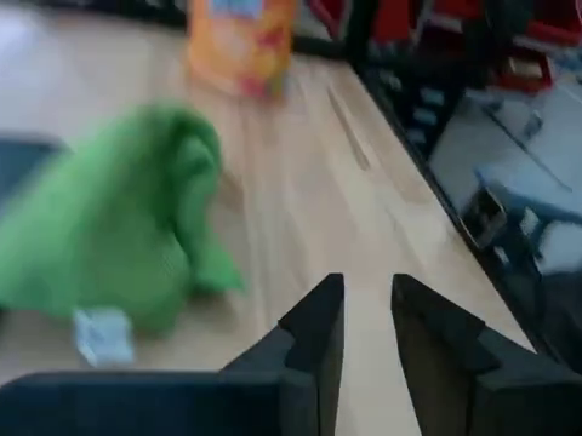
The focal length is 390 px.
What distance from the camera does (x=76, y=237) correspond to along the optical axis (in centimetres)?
20.8

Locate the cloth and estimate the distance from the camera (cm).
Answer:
(101, 218), 22.1 cm

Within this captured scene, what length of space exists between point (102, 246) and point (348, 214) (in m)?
0.231

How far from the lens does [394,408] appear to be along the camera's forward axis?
241mm

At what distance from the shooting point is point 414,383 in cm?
8.1

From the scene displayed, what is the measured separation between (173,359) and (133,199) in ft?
0.322

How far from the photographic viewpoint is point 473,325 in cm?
7.2

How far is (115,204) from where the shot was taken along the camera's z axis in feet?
0.753

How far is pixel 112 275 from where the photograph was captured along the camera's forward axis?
22.4 cm

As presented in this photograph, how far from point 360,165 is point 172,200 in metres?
0.255

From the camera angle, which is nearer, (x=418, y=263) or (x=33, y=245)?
(x=33, y=245)

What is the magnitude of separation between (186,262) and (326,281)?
0.613ft

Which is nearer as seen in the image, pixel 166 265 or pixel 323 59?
pixel 166 265

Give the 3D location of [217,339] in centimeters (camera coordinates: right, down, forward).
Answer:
(-4.6, 7.8, 25.7)

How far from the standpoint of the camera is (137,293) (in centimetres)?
23.5

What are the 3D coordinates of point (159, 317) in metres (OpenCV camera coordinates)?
(-0.080, 0.061, 0.249)

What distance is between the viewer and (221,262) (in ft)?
0.922

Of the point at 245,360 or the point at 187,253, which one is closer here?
the point at 245,360
